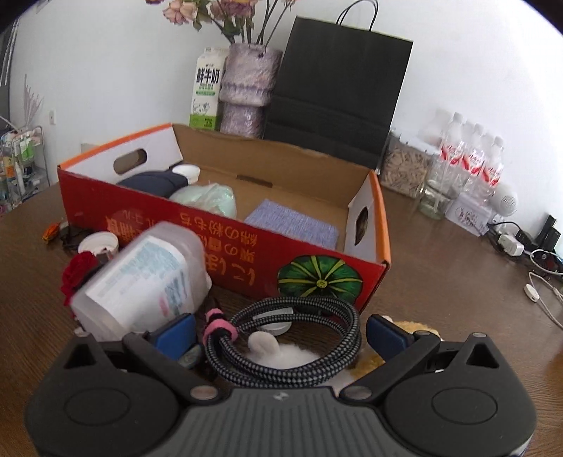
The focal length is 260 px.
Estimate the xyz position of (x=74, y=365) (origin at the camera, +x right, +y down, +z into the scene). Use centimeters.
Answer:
(-6.7, 3.6, 5.8)

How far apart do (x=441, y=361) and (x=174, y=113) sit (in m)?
0.89

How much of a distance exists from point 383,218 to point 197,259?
15.6 centimetres

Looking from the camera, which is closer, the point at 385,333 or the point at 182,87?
the point at 385,333

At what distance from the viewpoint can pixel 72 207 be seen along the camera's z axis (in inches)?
8.40

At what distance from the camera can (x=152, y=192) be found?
0.24 m

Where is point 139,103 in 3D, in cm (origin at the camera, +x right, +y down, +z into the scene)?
(-50.7, -53.2, 71.2)

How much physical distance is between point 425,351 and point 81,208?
0.980 ft

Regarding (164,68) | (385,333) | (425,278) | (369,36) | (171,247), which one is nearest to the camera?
(385,333)

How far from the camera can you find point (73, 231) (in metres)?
0.22

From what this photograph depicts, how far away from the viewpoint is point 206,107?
0.56 meters

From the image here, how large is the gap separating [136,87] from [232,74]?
1.609ft

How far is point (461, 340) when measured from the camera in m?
0.21

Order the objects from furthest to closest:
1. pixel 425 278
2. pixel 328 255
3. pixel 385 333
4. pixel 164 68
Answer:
pixel 164 68 > pixel 425 278 > pixel 328 255 > pixel 385 333

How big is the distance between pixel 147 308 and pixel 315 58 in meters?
0.55

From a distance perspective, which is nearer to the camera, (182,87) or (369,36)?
(369,36)

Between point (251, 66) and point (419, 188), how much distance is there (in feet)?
1.48

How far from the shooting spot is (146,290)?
0.12 meters

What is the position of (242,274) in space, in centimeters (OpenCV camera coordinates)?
(-3.0, 1.6, 19.6)

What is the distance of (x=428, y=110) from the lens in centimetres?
48.2

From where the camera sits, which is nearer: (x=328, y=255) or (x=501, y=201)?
(x=328, y=255)

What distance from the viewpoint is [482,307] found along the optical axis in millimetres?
264

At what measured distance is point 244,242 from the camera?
0.577ft
